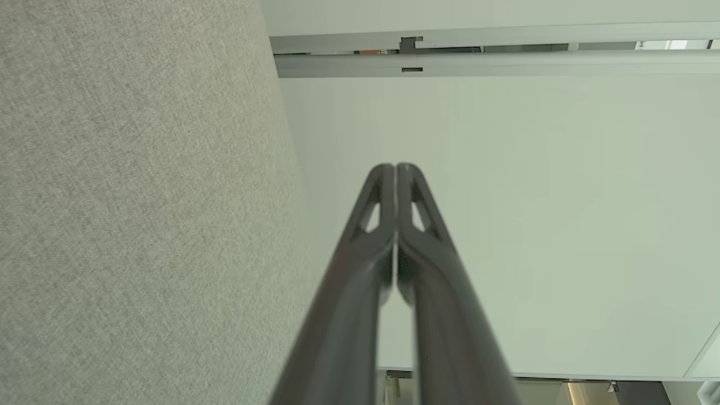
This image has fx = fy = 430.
<question>the depth at the point at (688,27)? A rough figure will do.</question>
<answer>576 mm</answer>
<question>the camera and the point at (517,329) more than 2000 mm apart?</question>
<answer>no</answer>
<question>How far would I have to move to get from the point at (25,336) to the point at (517,329) in a straight line? A rough figure will do.</question>
<answer>1081 mm</answer>
<question>What's the distance from my viewpoint to the point at (619,181)? A rough figure will do.</question>
<answer>760 mm</answer>
<question>Which object has the greater depth, the point at (172,280) or the point at (53,163)?</question>
<answer>the point at (172,280)</answer>
<question>Distance of the point at (256,380) from the lens? A rough figure will do.</question>
<answer>345 mm</answer>
<question>Distance of the point at (25,336) from camera < 300 mm?</question>
<answer>yes</answer>
